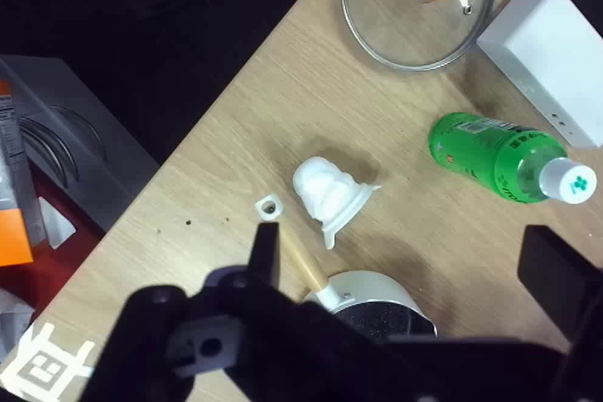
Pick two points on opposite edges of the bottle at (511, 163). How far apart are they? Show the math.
Physical size: about 6.3 cm
Edges: (503, 197), (521, 126)
Apparent size = sqrt((521 - 503)^2 + (197 - 126)^2) = 73 px
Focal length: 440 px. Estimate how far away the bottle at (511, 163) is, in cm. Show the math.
Distance = focal length * physical size / apparent size = 440 * 6.3 / 73 = 38.0 cm
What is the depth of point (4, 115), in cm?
61.1
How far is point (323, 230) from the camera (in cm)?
49.3
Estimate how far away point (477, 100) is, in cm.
53.2
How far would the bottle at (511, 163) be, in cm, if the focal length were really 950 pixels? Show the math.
Distance = focal length * physical size / apparent size = 950 * 6.3 / 73 = 82.0 cm
